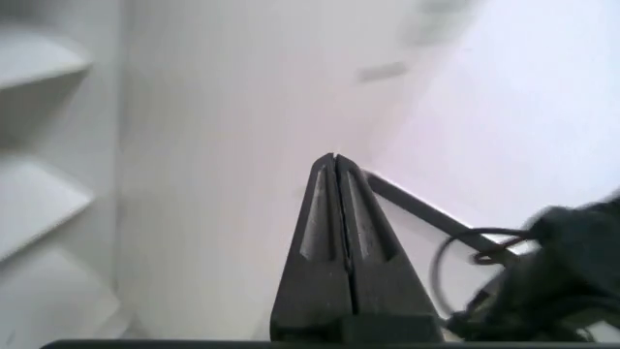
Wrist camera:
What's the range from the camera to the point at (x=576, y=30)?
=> 36.5 cm
